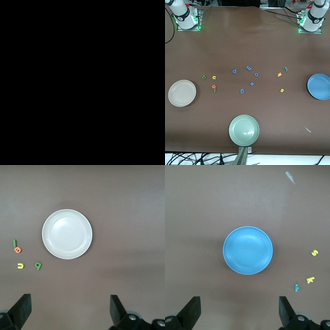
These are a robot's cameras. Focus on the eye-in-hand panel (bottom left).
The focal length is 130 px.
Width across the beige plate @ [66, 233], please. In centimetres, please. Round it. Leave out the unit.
20
